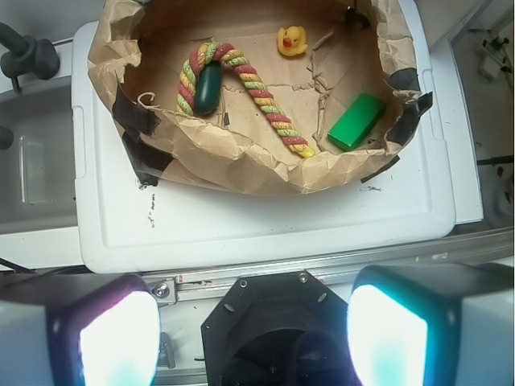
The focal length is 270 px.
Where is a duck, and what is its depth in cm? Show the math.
Location: (292, 44)
Edge pixels: (290, 27), (294, 55)
Span in the image = sqrt((294 - 290)^2 + (55 - 27)^2) = 28 px
Actual span: about 2.8 cm
Distance = focal length * actual span / span in the image = 270 * 2.8 / 28 = 27.0 cm
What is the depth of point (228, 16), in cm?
28.8
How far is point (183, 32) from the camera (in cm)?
29.2
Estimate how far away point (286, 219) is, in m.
0.280
